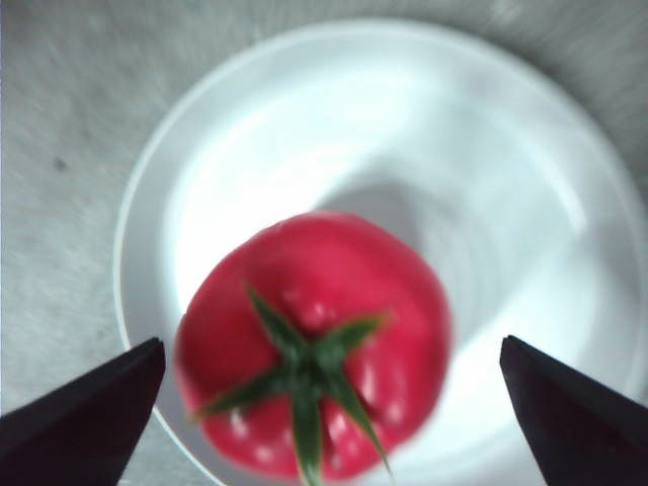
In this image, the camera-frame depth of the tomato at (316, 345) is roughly 11.2 centimetres.
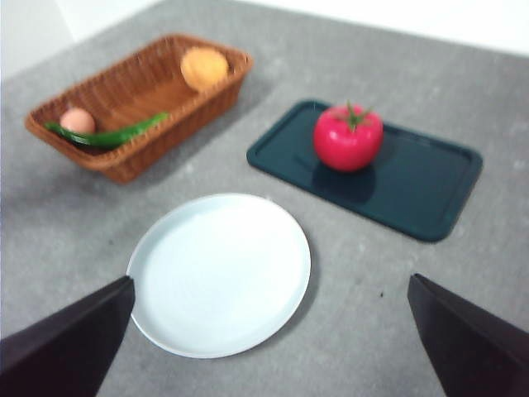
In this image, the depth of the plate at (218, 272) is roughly 38.4 centimetres.
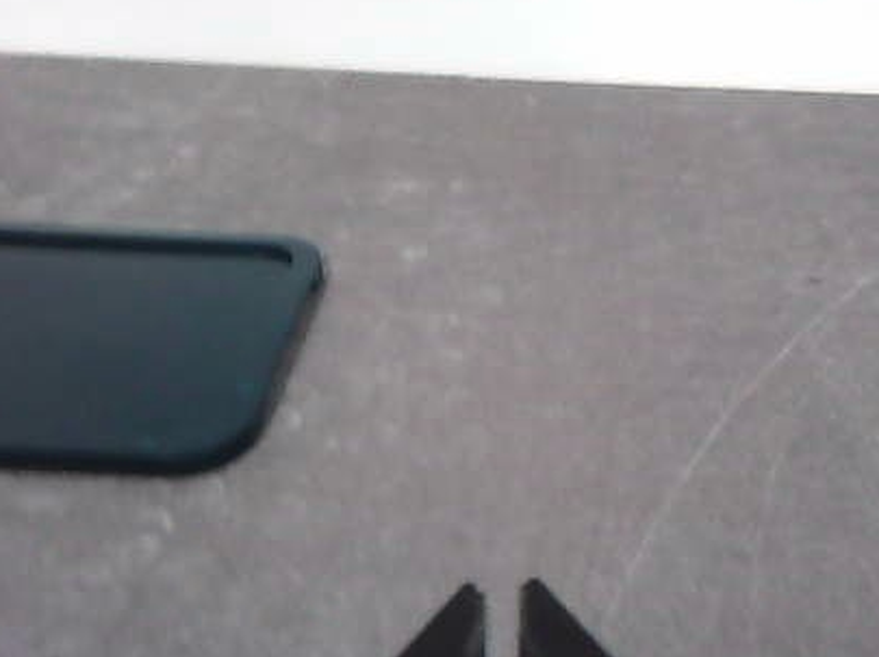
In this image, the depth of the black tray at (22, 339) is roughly 37.6 centimetres.
